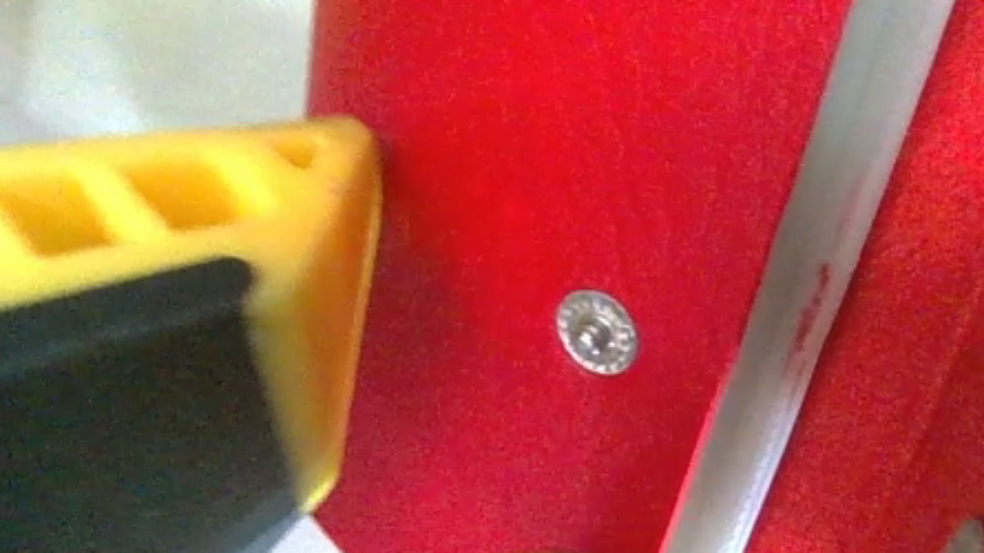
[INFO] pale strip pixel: (839, 202)
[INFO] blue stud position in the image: No blue stud in view
